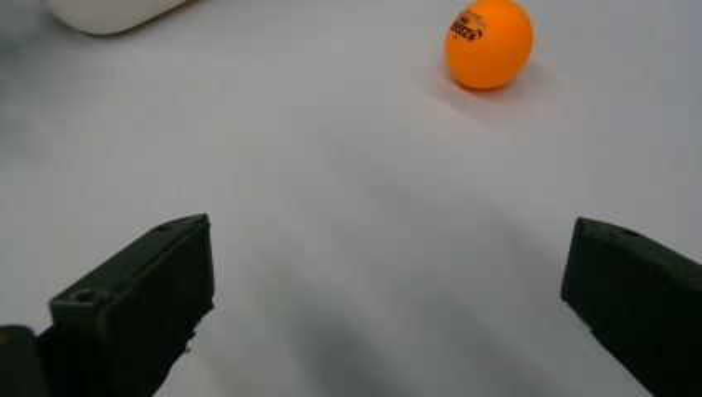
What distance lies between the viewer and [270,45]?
21.6 cm

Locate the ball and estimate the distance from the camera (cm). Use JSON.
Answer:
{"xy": [487, 43], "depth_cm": 15.6}

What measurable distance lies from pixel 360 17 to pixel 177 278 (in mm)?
210

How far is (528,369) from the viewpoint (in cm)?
11.3

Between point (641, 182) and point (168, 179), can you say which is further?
point (168, 179)

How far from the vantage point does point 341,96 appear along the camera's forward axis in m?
0.187

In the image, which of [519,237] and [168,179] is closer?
[519,237]

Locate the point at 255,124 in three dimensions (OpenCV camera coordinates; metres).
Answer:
(-0.048, -0.037, 0.181)

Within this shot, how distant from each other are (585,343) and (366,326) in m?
0.071

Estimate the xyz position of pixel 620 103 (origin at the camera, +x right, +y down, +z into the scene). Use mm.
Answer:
(127, -45, 169)

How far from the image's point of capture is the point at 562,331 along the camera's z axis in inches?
4.63

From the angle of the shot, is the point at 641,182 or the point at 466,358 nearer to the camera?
the point at 466,358

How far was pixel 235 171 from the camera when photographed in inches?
6.54

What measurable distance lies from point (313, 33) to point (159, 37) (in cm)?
10.2

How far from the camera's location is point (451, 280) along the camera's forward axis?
13.0cm

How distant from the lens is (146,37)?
23.2 centimetres

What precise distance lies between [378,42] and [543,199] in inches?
5.04

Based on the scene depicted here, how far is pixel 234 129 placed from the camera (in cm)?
18.1
